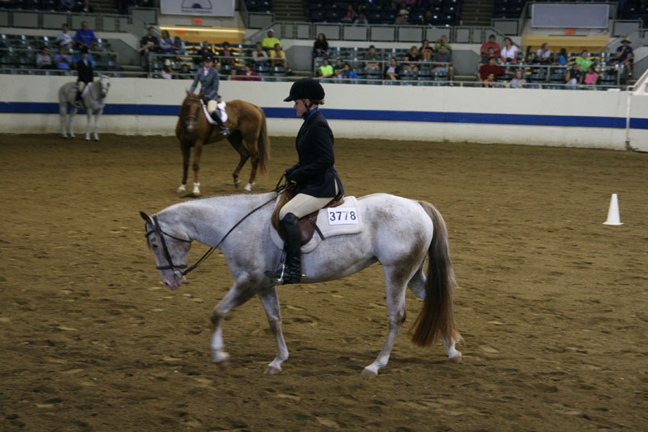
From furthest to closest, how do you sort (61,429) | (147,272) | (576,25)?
(576,25) > (147,272) > (61,429)

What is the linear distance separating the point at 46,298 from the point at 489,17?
2936 cm

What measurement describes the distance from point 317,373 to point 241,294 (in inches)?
36.6

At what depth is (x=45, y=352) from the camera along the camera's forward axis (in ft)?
17.7

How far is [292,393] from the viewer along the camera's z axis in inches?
189

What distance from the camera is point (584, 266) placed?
8.46m

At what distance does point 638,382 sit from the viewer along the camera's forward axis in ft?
16.6

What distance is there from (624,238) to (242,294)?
733 centimetres

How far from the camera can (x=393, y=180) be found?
1443cm

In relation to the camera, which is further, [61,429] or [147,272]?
[147,272]

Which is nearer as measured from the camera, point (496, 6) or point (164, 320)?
point (164, 320)

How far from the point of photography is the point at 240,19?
1153 inches

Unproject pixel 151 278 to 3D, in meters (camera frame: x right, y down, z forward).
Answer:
(-2.12, 0.77, 7.61)

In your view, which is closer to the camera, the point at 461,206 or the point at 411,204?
the point at 411,204

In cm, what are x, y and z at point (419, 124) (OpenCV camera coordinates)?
(348, -333, 2239)

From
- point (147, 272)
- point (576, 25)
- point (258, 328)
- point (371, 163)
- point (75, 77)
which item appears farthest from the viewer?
point (576, 25)

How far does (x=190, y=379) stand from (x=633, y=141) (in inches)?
809

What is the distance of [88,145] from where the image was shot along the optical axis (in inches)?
753

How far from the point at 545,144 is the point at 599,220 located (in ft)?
38.1

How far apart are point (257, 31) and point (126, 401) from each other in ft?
84.6

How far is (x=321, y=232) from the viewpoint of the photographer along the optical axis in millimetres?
5234

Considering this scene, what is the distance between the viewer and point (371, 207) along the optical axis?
5387mm

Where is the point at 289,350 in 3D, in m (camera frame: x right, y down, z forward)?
(-0.31, 1.24, 5.70)
